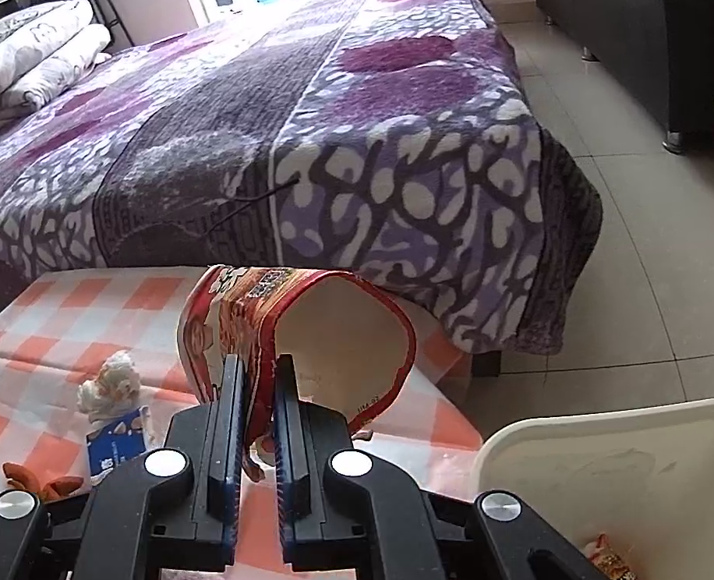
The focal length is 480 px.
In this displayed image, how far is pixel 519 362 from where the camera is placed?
65.2cm

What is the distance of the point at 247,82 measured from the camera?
70.1 cm

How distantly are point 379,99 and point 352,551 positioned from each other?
540 millimetres

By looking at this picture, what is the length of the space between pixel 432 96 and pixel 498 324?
0.26 metres

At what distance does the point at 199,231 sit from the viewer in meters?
0.52

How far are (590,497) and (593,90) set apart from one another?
1.32 meters

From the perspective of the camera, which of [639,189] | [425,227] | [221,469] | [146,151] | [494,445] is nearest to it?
[221,469]

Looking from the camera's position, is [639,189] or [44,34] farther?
[44,34]

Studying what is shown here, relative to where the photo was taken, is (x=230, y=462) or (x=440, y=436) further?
(x=440, y=436)

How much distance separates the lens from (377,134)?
1.523 ft

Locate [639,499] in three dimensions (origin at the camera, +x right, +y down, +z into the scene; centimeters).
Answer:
(25.7, 18.3, 34.0)

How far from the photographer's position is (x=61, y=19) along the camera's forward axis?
1423 mm

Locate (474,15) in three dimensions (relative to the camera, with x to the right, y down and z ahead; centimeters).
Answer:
(25.2, -52.0, 81.0)

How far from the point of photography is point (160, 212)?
52.3cm

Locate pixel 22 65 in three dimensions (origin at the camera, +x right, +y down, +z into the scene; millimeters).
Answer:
(-1164, -801, 1268)

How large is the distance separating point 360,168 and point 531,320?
0.23m

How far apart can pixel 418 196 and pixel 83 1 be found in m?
1.95

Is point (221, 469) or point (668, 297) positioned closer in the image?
point (221, 469)

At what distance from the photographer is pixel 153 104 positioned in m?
0.79

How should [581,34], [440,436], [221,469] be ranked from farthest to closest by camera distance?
[581,34] > [440,436] > [221,469]

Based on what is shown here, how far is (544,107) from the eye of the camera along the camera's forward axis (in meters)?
1.24

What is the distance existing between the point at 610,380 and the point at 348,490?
0.64 meters

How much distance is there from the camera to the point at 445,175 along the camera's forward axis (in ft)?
1.44
